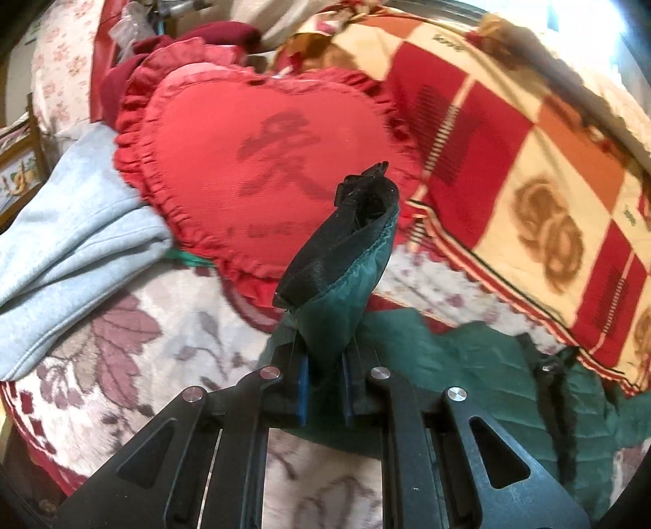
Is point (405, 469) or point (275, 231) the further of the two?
point (275, 231)

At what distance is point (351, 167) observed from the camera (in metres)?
0.311

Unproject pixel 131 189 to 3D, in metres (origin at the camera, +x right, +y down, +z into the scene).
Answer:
(-0.228, -0.093, 0.226)

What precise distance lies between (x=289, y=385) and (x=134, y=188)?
297 mm

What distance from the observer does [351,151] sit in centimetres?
31.0

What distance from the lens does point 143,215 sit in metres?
0.224

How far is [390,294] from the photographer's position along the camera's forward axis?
39.0 cm

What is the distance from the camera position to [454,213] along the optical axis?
33.6cm

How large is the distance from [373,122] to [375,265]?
32.6 centimetres

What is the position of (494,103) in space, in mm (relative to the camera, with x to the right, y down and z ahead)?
(285, -270, 274)

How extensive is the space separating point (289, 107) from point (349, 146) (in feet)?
0.317

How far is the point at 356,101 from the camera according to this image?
32.0cm

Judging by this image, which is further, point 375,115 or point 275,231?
point 375,115

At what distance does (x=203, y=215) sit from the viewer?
0.848 feet

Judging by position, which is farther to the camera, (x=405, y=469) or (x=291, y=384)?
(x=291, y=384)

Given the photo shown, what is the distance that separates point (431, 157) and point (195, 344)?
0.416 metres

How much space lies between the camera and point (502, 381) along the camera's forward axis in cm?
25.0

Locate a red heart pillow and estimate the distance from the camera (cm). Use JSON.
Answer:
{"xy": [244, 163], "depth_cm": 26.2}
